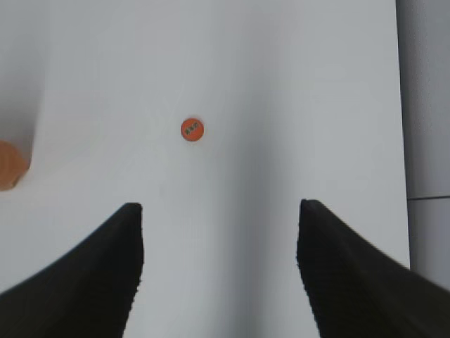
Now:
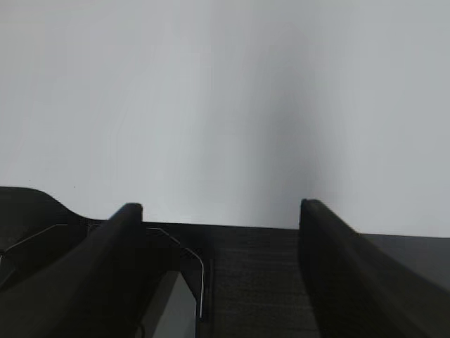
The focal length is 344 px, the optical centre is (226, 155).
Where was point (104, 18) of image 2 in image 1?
[99, 187]
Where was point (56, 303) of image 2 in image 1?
on the gripper
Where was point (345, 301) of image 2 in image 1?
on the gripper
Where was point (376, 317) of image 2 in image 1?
on the gripper
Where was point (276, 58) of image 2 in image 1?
[224, 214]
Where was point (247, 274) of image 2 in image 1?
out of view
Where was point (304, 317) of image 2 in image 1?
out of view
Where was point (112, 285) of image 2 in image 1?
on the gripper
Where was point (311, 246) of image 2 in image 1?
on the gripper
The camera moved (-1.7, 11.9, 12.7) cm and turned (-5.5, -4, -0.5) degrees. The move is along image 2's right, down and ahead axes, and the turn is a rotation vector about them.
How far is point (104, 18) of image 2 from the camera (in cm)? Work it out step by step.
Match in image 1: (99, 187)
Lens distortion: small
Corrected for the turn = (99, 187) rotated by (5.5, 4, 0.5) degrees = (126, 153)
Parallax in y = 153 - 18 = 135 px
Pixels from centre = 153 - 155 = -2 px
Depth = (focal length · move down - pixels from centre · move ahead) / parallax = (344 · 11.9 - (-2) · 12.7) / 135 = (4093.6 - (-25.4)) / 135 = 4119 / 135 = 30.5 cm
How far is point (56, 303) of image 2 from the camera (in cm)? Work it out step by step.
Match in image 1: it moves with the camera, so can't triangulate
Depth ≈ 6.6 cm
